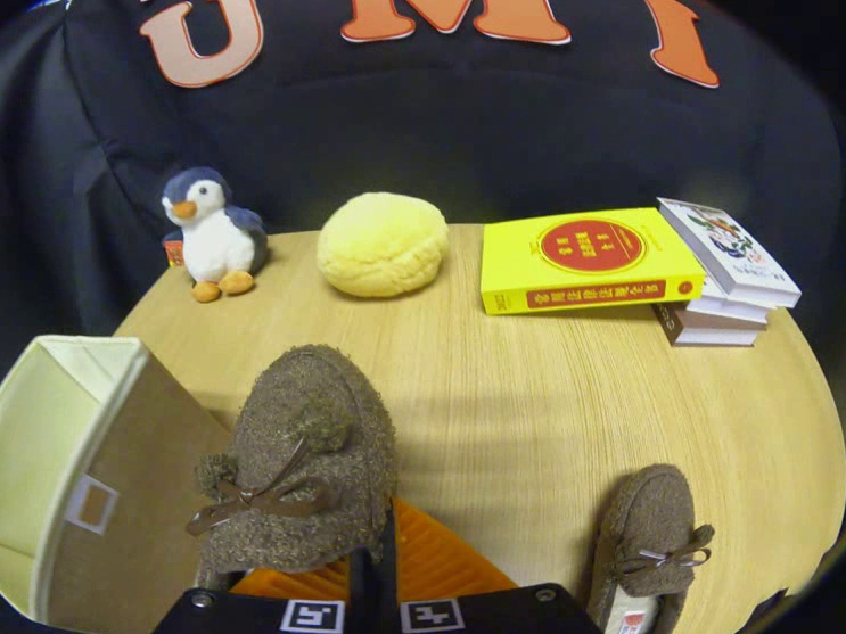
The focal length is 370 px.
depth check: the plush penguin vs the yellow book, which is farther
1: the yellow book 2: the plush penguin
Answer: 2
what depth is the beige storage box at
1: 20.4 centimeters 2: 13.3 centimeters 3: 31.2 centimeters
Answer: 1
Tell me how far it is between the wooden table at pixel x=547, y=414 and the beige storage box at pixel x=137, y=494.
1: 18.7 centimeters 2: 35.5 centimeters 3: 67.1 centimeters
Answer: 2
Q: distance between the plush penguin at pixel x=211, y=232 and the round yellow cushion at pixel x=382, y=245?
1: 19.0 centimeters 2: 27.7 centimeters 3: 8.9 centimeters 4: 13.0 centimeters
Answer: 2
